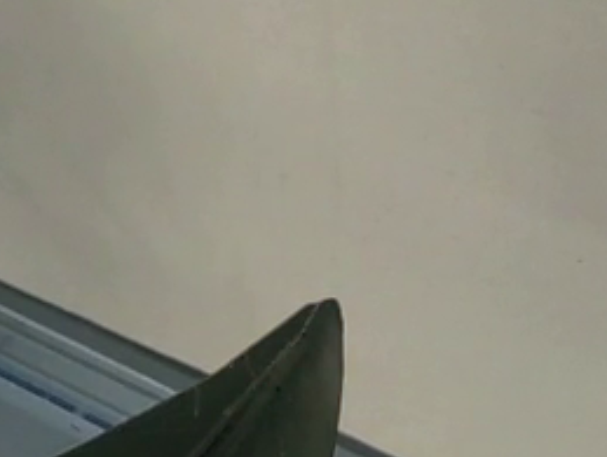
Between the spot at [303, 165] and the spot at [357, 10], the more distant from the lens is the spot at [303, 165].
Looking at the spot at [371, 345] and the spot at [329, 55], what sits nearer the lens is the spot at [329, 55].
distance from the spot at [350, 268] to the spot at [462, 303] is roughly 1.5 inches
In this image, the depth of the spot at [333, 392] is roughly 5.7 inches.
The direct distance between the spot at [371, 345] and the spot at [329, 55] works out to 4.4 inches.
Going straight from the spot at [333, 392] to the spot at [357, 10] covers 4.3 inches.
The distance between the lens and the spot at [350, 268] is 11.4 inches.
